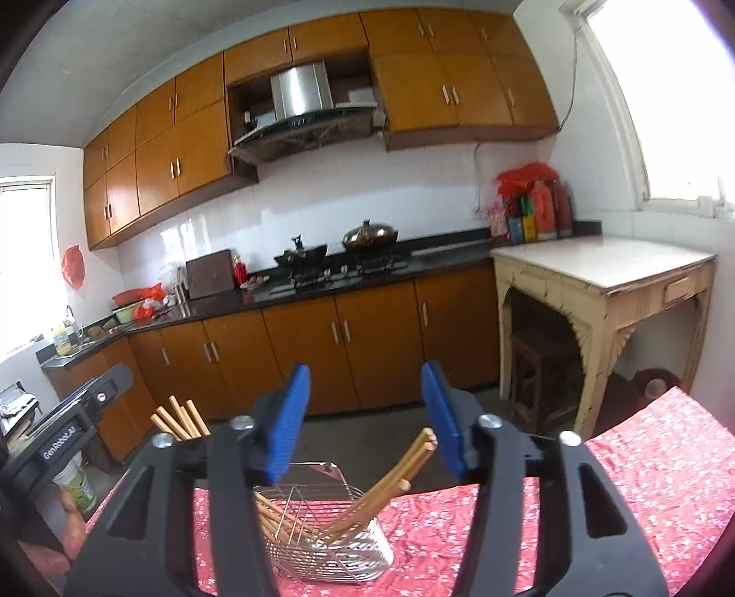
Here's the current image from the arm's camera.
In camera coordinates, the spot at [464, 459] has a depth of 0.07m.
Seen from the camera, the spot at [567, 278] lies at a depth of 0.62m.
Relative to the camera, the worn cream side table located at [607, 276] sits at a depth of 0.51m.
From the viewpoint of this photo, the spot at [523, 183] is 1.43m away.
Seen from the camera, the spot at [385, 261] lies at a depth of 1.50m.
